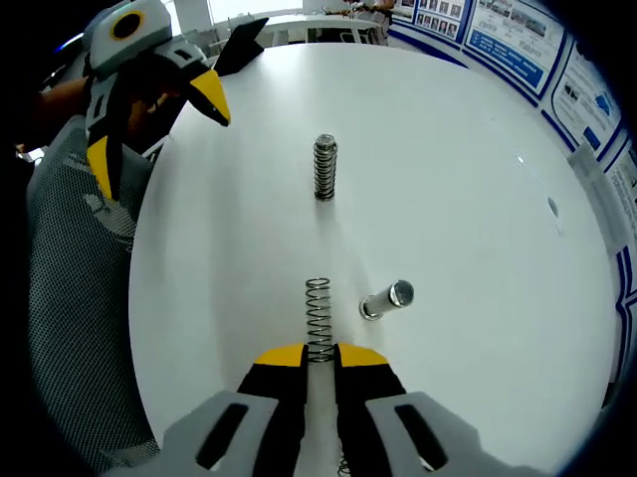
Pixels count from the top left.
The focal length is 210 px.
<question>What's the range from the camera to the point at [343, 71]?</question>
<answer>29.3 cm.</answer>
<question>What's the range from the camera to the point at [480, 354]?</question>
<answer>11.7 cm.</answer>
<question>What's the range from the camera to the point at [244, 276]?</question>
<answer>14.3 cm.</answer>
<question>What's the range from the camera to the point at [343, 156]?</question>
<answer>19.0 cm.</answer>
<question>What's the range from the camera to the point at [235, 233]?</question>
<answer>15.7 cm.</answer>
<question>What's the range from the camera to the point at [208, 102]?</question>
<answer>9.3 cm.</answer>
